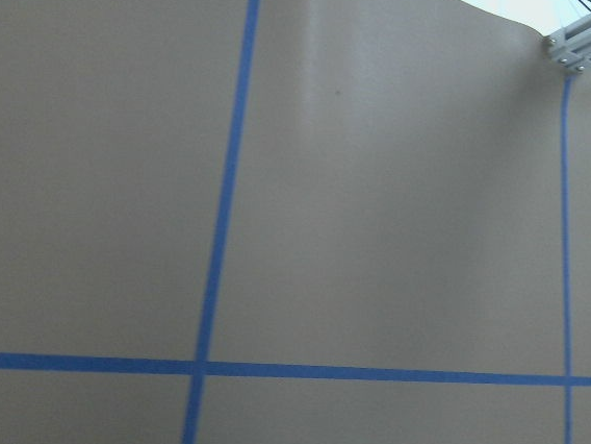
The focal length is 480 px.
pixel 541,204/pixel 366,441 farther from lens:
Pixel 541,204
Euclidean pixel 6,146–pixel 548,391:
516 millimetres
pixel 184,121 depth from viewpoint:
380 millimetres
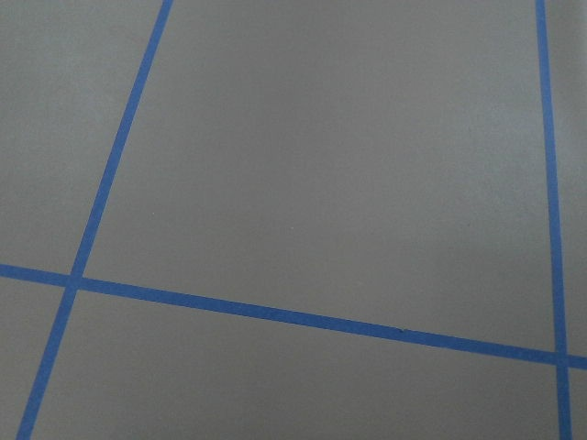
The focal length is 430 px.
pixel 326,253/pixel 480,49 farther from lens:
Pixel 480,49
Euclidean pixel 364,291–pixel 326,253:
45 millimetres
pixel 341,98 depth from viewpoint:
414 millimetres
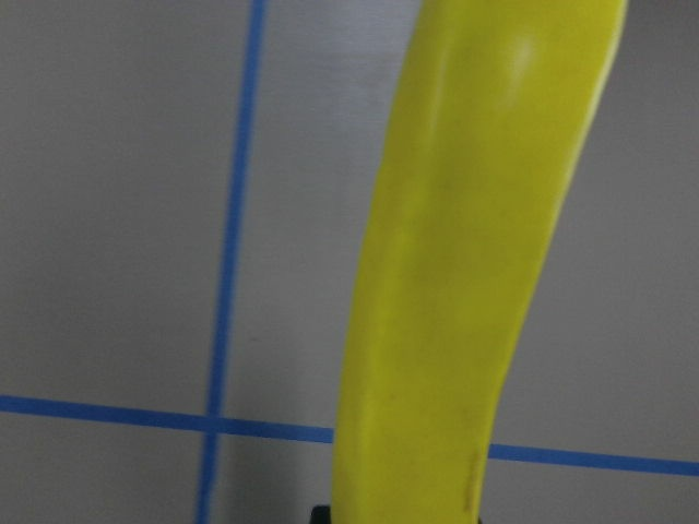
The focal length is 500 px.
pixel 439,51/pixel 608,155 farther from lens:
Pixel 608,155
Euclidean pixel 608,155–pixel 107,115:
335 millimetres
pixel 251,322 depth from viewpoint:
322 millimetres
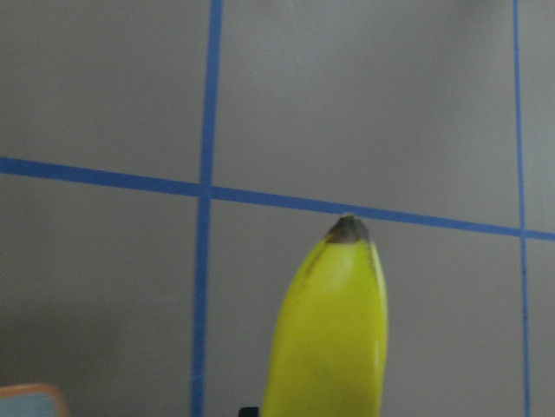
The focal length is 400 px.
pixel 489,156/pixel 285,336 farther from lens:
Pixel 489,156
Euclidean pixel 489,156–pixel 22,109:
476 millimetres
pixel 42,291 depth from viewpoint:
253 millimetres
